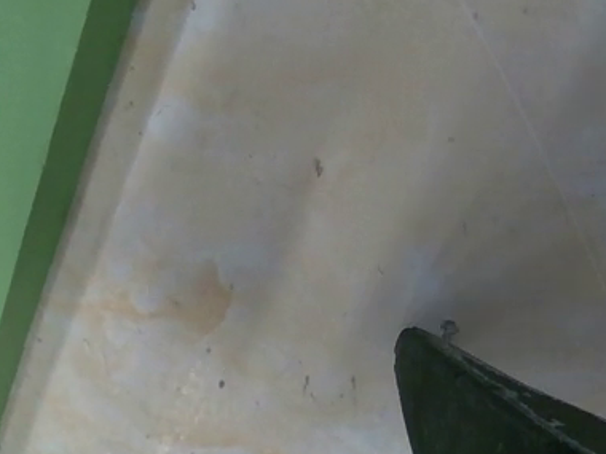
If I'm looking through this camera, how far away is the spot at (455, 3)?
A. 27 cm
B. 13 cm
B
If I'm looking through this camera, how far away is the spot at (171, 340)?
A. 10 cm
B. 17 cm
B
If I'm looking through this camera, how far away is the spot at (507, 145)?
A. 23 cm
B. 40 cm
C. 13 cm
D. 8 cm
C
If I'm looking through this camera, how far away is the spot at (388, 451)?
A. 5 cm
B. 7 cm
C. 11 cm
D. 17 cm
D
